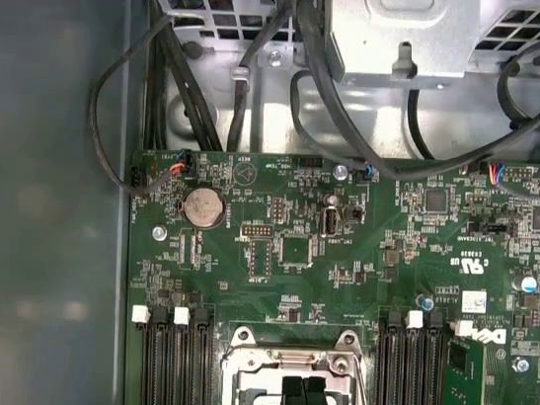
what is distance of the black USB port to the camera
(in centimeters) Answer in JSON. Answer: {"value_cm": 19.5}
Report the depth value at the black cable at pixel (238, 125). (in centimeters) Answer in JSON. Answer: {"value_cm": 21.8}
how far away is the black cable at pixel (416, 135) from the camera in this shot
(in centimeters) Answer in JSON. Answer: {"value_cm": 21.0}
